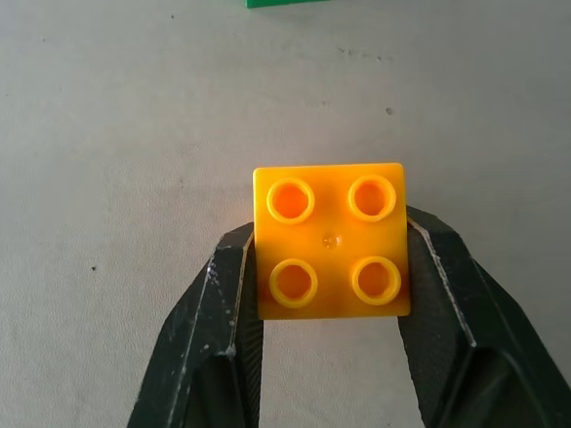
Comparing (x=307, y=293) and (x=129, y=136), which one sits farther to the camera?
(x=129, y=136)

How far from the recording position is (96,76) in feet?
0.41

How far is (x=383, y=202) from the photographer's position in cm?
8.4

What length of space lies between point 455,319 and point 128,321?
0.279 feet

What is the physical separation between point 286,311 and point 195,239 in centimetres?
3.5

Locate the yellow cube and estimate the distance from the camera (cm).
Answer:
[331, 241], 8.2 cm

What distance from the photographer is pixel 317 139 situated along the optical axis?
115mm

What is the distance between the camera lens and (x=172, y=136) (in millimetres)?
120

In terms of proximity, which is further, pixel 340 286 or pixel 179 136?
pixel 179 136

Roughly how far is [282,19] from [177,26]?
0.120ft

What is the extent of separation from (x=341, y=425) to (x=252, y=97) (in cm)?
9.8

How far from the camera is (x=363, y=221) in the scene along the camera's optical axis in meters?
0.08

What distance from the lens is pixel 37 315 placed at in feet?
0.36

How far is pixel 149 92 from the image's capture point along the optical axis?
124mm

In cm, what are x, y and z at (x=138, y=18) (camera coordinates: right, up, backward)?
(-5.0, 6.7, -13.0)

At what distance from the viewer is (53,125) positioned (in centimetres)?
12.0

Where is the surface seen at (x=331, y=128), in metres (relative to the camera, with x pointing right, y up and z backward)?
(0.014, 0.027, -0.118)
